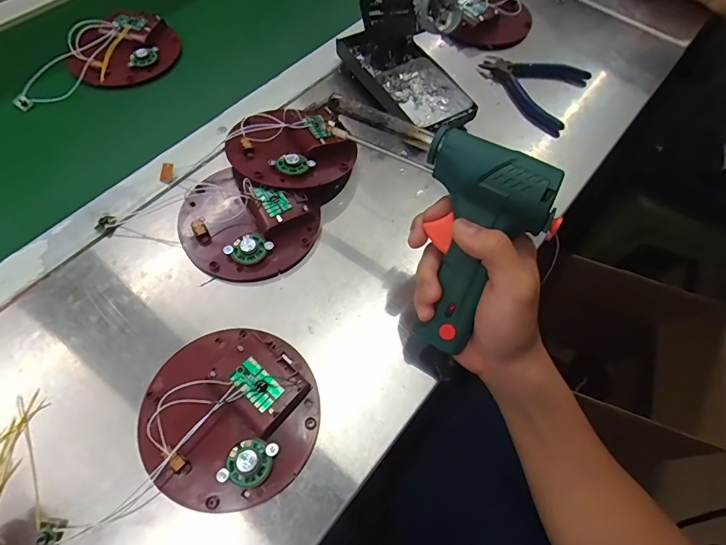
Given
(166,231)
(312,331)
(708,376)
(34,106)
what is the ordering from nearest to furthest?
(312,331)
(166,231)
(34,106)
(708,376)

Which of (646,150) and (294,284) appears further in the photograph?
(646,150)

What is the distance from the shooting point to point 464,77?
0.519 m

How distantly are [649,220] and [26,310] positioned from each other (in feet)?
3.133

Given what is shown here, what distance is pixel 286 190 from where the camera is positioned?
0.379 m

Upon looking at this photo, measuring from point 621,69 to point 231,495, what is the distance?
0.679m

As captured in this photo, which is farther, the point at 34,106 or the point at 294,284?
the point at 34,106

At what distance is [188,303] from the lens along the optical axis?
0.352 m

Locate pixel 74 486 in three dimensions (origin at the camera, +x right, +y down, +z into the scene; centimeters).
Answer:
(-19.0, 14.1, 28.3)

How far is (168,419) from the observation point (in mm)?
287

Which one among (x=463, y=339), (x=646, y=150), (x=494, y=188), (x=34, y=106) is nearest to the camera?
(x=494, y=188)

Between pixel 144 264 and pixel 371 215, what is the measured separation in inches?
7.96

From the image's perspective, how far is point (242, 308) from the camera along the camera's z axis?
352 mm

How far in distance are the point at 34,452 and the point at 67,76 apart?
391 mm

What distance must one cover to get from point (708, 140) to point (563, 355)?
0.638 m

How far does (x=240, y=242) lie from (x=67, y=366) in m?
0.157

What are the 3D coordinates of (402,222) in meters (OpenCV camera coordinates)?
(0.037, -0.047, 0.402)

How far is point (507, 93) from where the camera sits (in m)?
0.511

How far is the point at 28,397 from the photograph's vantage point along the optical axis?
30.9 cm

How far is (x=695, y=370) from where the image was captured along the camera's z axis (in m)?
1.184

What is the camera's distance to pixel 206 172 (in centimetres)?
42.5

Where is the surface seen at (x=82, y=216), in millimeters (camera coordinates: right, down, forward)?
(-250, -50, 384)
